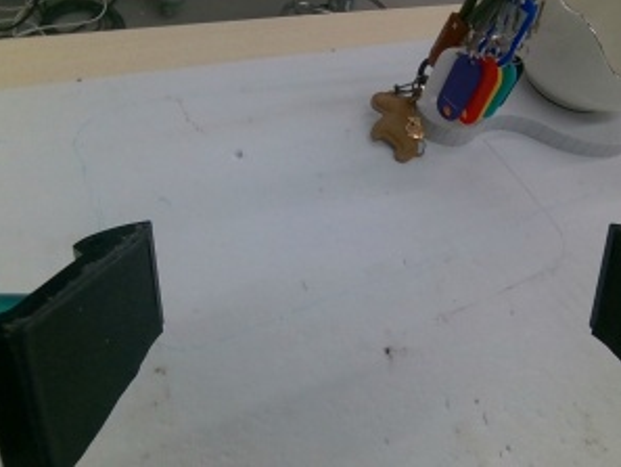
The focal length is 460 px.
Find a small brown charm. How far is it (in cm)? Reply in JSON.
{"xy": [396, 128], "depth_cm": 33.0}
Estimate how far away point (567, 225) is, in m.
0.326
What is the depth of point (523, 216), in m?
0.321
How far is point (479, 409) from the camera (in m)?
0.232
